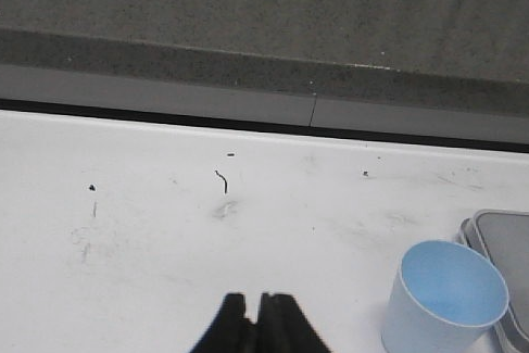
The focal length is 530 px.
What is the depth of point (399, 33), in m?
0.61
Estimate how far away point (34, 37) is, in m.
0.52
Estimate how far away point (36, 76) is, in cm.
55.8
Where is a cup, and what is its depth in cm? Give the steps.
Location: (449, 297)
Opposite edges: (387, 350), (481, 256)
Apparent span = sqrt((481 - 387)^2 + (350 - 256)^2) = 133 px
Real span: about 10.1 cm
Depth = focal length * real span / apparent span = 530 * 10.1 / 133 = 40.2 cm
